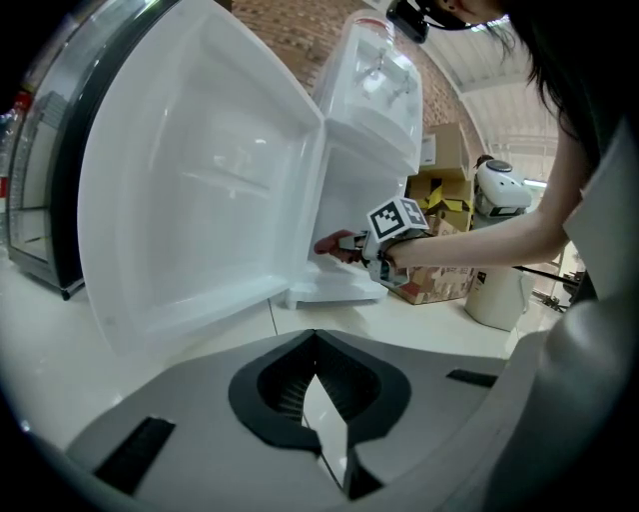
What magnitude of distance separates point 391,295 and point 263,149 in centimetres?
57.1

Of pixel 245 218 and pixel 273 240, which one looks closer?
pixel 245 218

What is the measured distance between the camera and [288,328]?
0.845ft

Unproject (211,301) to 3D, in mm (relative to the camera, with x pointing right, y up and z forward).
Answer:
(-140, -60, 166)

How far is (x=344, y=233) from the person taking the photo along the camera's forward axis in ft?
1.22

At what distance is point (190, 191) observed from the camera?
0.429ft

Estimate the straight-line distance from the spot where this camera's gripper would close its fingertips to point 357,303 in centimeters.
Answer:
32.1

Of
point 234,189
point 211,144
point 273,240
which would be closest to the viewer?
point 211,144

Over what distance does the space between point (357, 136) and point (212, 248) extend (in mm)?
343

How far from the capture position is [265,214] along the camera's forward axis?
0.24 meters

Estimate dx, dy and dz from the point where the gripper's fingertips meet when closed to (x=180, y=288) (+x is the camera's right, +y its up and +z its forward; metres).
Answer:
(-0.176, 0.013, 0.032)

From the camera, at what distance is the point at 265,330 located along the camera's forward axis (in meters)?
0.24

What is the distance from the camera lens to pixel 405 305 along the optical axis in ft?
1.49

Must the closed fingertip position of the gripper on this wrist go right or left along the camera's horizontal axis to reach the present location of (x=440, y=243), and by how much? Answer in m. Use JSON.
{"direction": "right", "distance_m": 0.194}

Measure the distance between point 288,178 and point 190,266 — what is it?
20.6 cm

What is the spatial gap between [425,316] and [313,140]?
0.56m

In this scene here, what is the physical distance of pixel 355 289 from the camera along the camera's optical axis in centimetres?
38.6

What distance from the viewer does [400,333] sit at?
304 millimetres

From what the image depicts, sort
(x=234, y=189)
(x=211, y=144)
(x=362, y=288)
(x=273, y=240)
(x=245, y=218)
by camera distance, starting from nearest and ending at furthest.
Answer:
(x=211, y=144)
(x=234, y=189)
(x=245, y=218)
(x=273, y=240)
(x=362, y=288)

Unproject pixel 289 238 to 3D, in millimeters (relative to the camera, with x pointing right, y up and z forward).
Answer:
(-57, 32, 277)

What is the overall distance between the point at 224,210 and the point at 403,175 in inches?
18.12

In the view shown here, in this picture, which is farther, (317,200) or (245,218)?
(317,200)

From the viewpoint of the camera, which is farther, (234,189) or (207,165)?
(234,189)

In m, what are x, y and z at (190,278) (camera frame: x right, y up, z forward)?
(-0.161, -0.029, 0.153)

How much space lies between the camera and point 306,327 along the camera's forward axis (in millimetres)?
272

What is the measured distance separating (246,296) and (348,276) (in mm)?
275

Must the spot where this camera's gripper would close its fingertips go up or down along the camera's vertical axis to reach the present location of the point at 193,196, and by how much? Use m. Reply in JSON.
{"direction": "up", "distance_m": 0.121}
